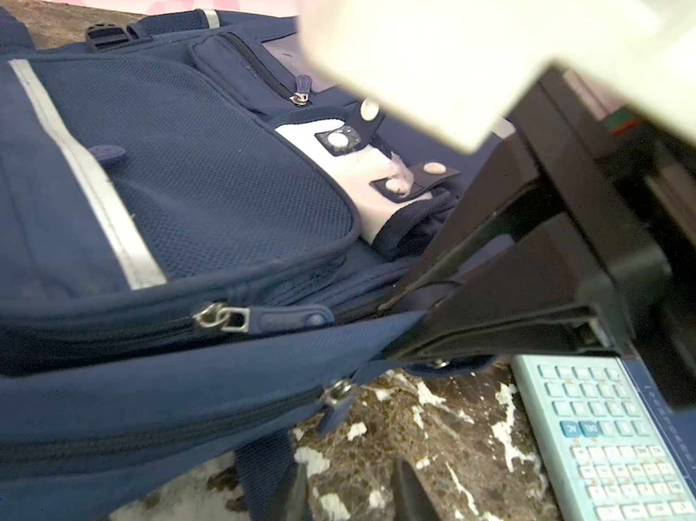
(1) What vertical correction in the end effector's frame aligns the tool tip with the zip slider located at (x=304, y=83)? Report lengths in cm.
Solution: In the gripper's own frame, the vertical correction needed to align with the zip slider located at (x=304, y=83) is 10.4 cm up.
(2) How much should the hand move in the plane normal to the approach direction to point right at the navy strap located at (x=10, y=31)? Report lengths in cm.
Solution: The sideways and vertical offset from the gripper's axis to the navy strap located at (x=10, y=31) is 28.8 cm to the left and 14.5 cm up.
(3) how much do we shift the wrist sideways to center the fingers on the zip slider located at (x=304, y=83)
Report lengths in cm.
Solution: For the zip slider located at (x=304, y=83): 2.9 cm to the left.
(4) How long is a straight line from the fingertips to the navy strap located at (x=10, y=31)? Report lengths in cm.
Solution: My estimate: 43.8 cm.
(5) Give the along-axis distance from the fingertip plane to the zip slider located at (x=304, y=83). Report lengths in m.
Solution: The zip slider located at (x=304, y=83): 0.231 m.
